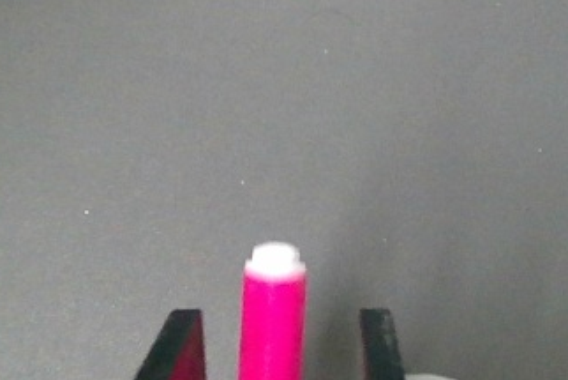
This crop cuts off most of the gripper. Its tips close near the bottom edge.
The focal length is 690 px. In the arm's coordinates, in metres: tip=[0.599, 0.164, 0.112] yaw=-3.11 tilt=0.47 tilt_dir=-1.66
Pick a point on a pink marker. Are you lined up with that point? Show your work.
Pink marker: at (270, 377)
Spot straight below the gripper: (281, 377)
Offset right in the image ≈ -0.003 m
Offset up in the image ≈ 0.000 m
Image right, in the arm's axes = (cos(yaw), sin(yaw)) = (cos(-3.11), sin(-3.11)) = (-1.000, -0.032)
Image up, in the arm's axes = (-sin(yaw), cos(yaw)) = (0.032, -1.000)
Move = offset right · image right + offset up · image up = -0.003 · (-1.000, -0.032) + 0.000 · (0.032, -1.000) = (0.003, 0.000) m
Target = tip + move = (0.599, 0.164) + (0.003, 0.000) = (0.602, 0.164) m
Distance to move = √(0.003² + 0.000²) = 0.003 m
Lined up (within 0.02 m)? 0.003 < 0.02, so yes
